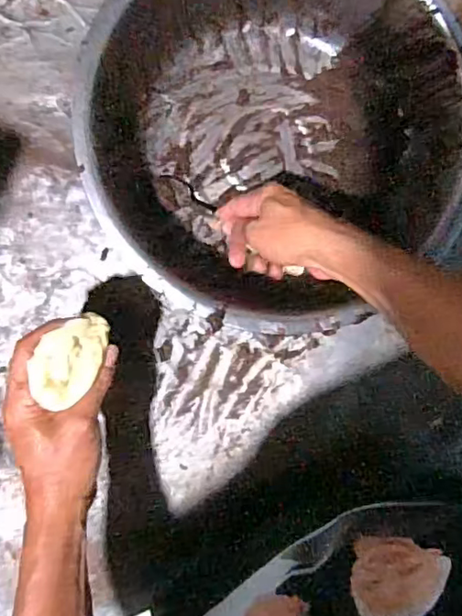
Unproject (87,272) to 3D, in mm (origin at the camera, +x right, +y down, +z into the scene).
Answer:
(-144, -37, 585)

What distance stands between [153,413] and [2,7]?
1.413 ft

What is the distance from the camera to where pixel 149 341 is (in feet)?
1.985

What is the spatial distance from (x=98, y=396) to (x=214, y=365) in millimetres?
180

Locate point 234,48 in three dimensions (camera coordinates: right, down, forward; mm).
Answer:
(3, -270, 571)

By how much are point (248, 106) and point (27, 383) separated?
34.9 cm

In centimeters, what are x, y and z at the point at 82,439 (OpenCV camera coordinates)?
(-10.9, 9.7, 43.9)

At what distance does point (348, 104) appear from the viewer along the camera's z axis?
1.911ft

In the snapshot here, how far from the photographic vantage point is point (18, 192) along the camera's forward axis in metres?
0.565

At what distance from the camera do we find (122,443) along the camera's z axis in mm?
618

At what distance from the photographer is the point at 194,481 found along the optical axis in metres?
0.613

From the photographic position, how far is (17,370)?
1.441 feet

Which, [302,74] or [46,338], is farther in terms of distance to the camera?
[302,74]

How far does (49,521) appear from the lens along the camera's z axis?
43.0cm

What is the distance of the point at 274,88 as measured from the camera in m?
0.586

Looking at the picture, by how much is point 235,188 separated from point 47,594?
38.9 centimetres

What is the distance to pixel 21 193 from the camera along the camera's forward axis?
565mm

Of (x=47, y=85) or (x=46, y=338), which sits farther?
(x=47, y=85)

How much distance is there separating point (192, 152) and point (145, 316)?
0.177 metres

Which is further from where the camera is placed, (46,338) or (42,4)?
(42,4)

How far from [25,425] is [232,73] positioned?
1.277ft
